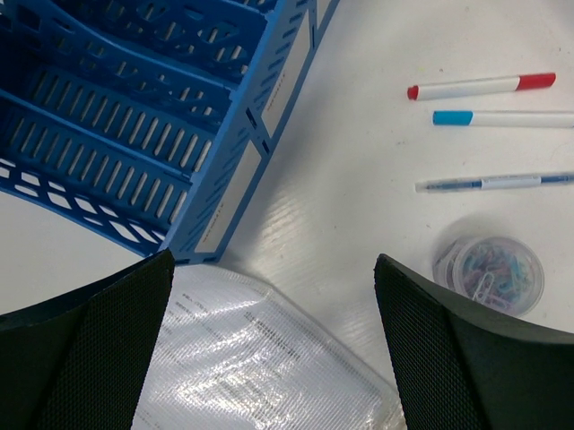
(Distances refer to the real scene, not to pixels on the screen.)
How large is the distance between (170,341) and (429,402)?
26.4 centimetres

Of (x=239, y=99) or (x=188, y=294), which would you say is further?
(x=188, y=294)

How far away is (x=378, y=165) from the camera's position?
1.020ft

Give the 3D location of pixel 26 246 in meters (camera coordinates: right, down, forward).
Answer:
(-0.248, 0.028, 0.331)

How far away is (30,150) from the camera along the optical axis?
33.4cm

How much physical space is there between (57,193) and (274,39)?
7.90 inches

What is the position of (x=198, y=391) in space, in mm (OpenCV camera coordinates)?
(-75, 150, 301)

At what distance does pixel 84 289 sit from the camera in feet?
0.33

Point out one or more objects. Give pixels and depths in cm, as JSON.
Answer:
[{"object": "paperclip tub", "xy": [497, 273], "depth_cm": 24.9}, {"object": "blue-capped pen", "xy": [503, 118], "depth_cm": 30.1}, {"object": "thin ballpoint", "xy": [497, 182], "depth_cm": 29.4}, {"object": "printed sheet", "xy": [251, 358], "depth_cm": 30.0}, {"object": "red-capped pen", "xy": [481, 86], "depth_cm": 30.5}]

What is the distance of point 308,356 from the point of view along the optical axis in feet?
0.97

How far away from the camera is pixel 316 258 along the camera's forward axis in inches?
12.12

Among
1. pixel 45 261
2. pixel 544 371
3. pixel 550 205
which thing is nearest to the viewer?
pixel 544 371

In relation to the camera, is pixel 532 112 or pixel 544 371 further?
pixel 532 112

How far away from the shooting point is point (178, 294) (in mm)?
308

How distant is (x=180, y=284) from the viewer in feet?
1.01

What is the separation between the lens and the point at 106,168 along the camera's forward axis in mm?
326

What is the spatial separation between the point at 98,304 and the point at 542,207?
0.34 m

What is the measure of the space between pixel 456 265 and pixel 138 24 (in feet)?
1.05
